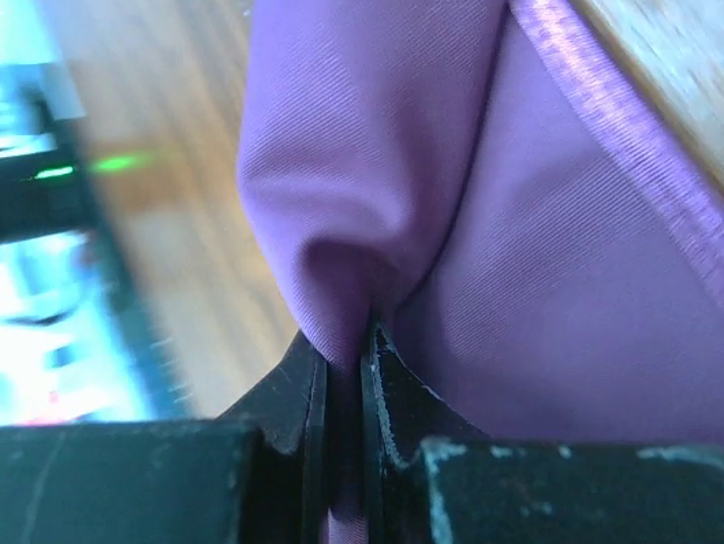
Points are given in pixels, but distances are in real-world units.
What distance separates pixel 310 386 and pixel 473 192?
0.05 m

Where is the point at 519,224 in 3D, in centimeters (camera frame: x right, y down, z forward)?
(3.1, -0.9, 10.5)

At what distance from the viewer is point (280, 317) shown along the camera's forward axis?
0.691 feet

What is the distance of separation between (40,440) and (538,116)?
0.303 feet

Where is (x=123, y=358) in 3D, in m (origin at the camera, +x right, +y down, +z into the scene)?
(-0.200, 0.072, 0.445)

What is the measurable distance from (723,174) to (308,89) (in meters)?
0.07

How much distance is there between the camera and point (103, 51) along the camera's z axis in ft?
0.98

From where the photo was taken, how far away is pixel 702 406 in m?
0.09

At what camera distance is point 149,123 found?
0.27m

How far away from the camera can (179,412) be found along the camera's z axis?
36.3 centimetres

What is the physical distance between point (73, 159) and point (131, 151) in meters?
0.13

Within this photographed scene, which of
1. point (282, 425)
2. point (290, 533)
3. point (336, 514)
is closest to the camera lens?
point (290, 533)

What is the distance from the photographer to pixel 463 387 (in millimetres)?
126

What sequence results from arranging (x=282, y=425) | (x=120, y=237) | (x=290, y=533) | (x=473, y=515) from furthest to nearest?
(x=120, y=237), (x=282, y=425), (x=290, y=533), (x=473, y=515)

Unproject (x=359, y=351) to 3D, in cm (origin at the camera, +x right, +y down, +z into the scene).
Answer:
(0.0, 1.7, 11.5)

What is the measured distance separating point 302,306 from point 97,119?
0.30 meters

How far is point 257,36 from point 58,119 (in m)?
0.36

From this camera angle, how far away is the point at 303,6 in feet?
0.35

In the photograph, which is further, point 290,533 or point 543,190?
point 543,190

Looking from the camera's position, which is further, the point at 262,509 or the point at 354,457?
the point at 354,457

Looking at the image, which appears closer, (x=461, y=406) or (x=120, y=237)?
(x=461, y=406)

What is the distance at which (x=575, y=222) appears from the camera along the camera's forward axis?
98mm

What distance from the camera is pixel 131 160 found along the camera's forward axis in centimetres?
30.7
